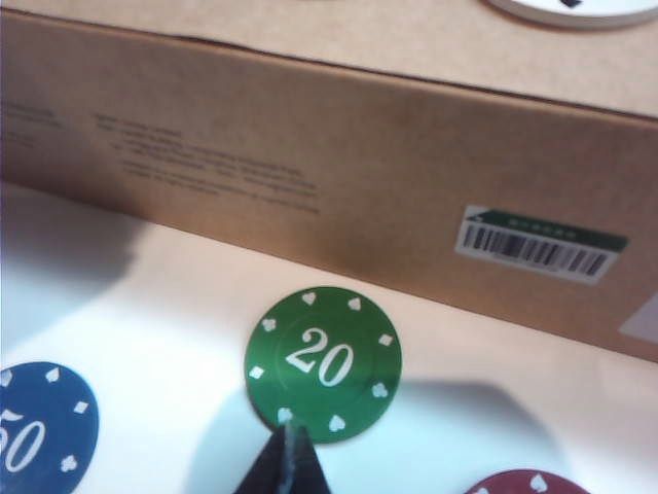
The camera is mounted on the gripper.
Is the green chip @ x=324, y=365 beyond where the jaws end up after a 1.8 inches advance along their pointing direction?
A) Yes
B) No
B

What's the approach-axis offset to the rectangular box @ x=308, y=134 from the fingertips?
2.2 centimetres

